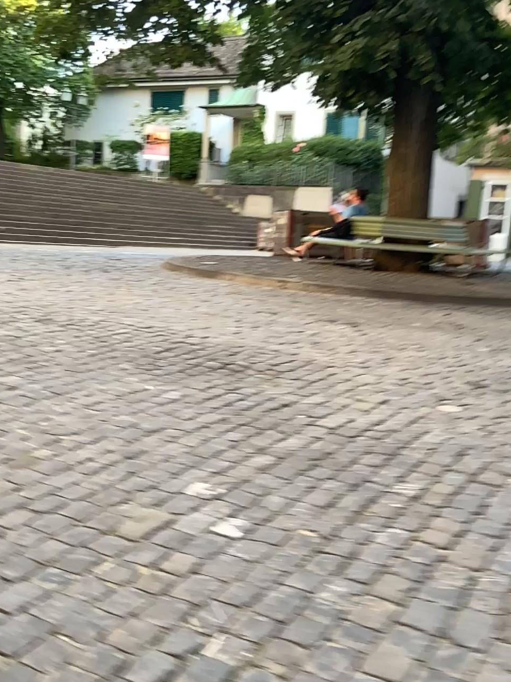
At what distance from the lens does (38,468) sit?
3374mm

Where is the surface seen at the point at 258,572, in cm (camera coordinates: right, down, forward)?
(1, 74, 269)

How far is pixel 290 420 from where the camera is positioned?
436 cm

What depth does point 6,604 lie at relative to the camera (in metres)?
2.33

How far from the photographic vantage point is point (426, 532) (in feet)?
10.2

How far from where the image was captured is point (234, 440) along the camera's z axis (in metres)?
3.97

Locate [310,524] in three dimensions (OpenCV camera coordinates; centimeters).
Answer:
(20, 67, 310)

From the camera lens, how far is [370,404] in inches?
188

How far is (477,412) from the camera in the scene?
4.78 meters

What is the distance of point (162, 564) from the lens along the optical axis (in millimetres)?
2674

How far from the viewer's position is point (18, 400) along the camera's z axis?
4.25 meters

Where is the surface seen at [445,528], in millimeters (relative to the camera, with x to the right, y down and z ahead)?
(710, 699, 3163)

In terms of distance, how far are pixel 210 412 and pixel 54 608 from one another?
6.82 ft
